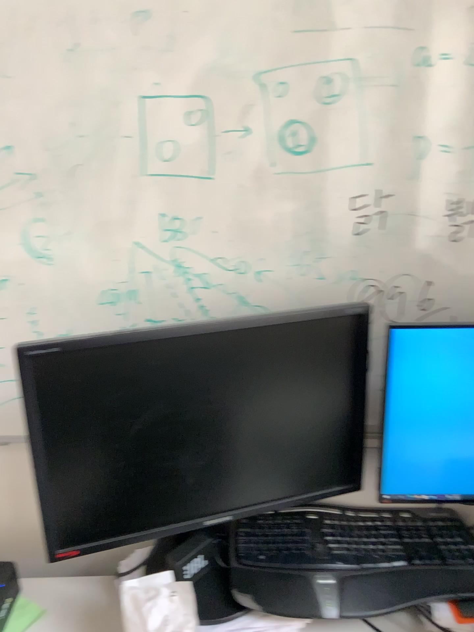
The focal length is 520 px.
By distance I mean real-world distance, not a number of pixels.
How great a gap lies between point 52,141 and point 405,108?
606 mm

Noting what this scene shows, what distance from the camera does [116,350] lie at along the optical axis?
0.77 metres

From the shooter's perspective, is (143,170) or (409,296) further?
(409,296)

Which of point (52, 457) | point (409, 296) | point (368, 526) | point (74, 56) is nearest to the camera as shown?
point (52, 457)

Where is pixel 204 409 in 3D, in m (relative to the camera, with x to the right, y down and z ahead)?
(-0.05, 0.16, 0.84)

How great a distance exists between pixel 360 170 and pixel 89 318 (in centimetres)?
57

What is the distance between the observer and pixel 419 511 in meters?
1.11

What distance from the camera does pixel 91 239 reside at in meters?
0.96

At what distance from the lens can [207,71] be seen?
0.87 m

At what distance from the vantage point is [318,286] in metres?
0.98

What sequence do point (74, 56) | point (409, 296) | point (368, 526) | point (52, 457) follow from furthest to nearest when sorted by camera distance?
1. point (368, 526)
2. point (409, 296)
3. point (74, 56)
4. point (52, 457)

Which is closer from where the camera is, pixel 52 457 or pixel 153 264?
pixel 52 457

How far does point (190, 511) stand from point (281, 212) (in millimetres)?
544

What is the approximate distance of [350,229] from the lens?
0.94m

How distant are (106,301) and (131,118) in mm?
334

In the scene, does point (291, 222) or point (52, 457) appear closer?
point (52, 457)

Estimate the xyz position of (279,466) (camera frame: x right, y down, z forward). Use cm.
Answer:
(8, 28, 92)

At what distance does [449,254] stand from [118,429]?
65 cm

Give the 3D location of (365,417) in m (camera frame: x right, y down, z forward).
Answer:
(0.26, 0.22, 1.07)

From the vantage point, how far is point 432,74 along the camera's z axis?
0.87m

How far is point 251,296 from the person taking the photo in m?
0.98

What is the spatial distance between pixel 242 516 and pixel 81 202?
64 centimetres

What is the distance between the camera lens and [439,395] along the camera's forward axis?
2.84ft
